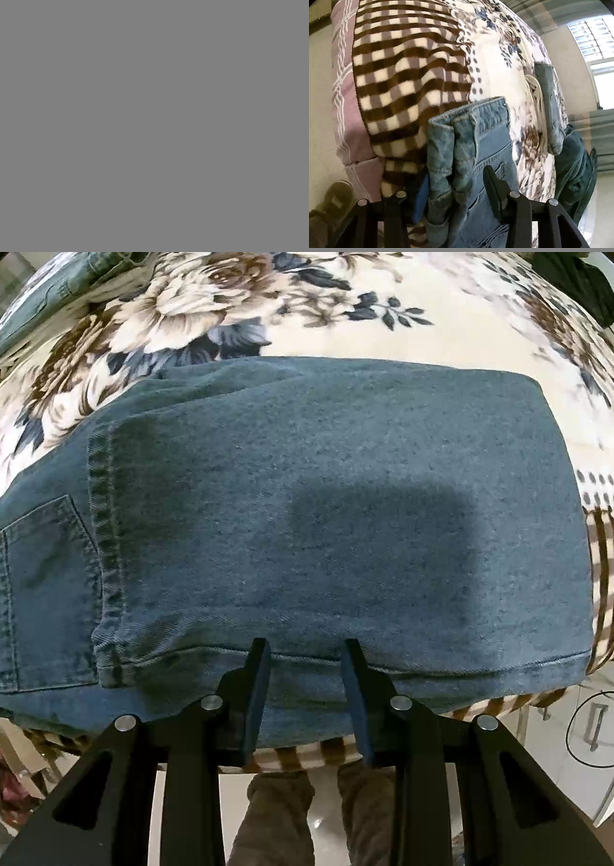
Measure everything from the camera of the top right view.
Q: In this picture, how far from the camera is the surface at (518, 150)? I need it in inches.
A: 11.7in
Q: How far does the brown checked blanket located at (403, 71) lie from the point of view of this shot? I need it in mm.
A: 138mm
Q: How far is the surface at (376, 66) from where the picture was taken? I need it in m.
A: 0.125m
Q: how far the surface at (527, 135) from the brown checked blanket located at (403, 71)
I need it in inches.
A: 13.5in
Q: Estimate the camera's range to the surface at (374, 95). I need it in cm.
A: 12.4cm
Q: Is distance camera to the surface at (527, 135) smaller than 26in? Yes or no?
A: Yes
